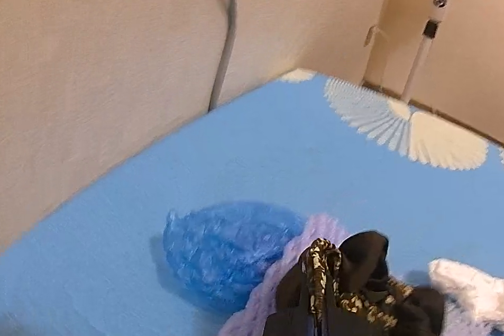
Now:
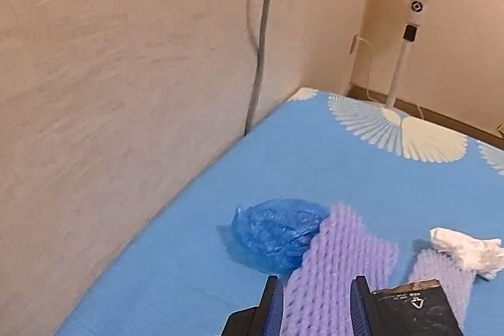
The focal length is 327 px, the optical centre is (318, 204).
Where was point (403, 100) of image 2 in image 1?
[419, 102]
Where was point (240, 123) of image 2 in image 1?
[202, 94]
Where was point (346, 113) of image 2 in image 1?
[345, 100]
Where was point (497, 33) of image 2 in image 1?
out of view
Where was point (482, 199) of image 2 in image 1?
[503, 220]
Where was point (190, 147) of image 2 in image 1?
[116, 121]
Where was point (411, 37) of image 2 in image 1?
[431, 34]
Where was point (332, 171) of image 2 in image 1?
[312, 168]
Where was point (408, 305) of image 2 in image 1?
out of view
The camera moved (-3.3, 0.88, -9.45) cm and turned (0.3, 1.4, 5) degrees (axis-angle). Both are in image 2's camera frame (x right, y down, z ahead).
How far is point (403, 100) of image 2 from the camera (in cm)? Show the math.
Same point in image 1: (419, 102)
Lens distortion: too large to triangulate
Depth ~ 151.8 cm
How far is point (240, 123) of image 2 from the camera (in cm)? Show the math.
Same point in image 1: (202, 94)
Lens distortion: too large to triangulate
Depth ~ 38.7 cm
